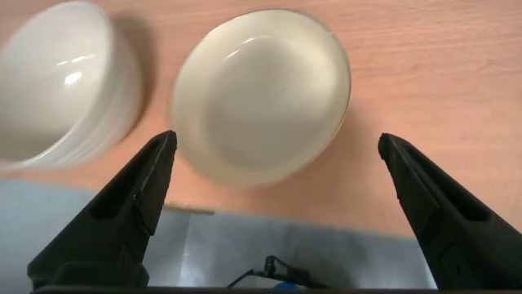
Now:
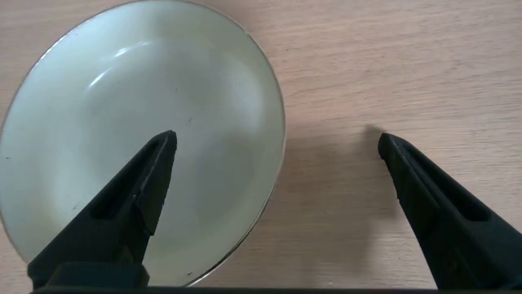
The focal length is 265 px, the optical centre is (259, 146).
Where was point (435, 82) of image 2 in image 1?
[469, 75]
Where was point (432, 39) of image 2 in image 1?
[473, 44]
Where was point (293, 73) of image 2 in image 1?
[360, 63]
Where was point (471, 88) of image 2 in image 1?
[499, 81]
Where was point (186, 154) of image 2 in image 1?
[278, 113]
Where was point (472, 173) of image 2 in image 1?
[488, 141]
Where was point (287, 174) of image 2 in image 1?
[348, 130]
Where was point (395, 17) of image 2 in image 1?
[445, 26]
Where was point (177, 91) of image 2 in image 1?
[275, 71]
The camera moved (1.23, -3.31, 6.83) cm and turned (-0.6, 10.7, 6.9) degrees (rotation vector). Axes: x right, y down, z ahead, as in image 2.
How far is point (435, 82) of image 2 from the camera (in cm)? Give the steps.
Same point in image 1: (469, 75)
Lens distortion: small
With the camera's turn undone = (469, 75) rotated by (0.6, -10.7, -6.9) degrees = (390, 61)
Shift in x = 390 - 435 = -45 px
Pixels from centre = 390 - 259 = 131 px
Depth = (focal length * move right - pixels from centre * move ahead) / shift = (265 * 1.23 - 131 * 6.83) / (-45) = (325.95 - 894.73) / (-45) = -568.78 / (-45) = 12.6 cm
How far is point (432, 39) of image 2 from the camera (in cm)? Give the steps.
Same point in image 1: (473, 44)
Lens distortion: small
With the camera's turn undone = (473, 44) rotated by (0.6, -10.7, -6.9) degrees = (390, 33)
Shift in x = 390 - 432 = -42 px
Pixels from centre = 390 - 259 = 131 px
Depth = (focal length * move right - pixels from centre * move ahead) / shift = (265 * 1.23 - 131 * 6.83) / (-42) = (325.95 - 894.73) / (-42) = -568.78 / (-42) = 13.5 cm
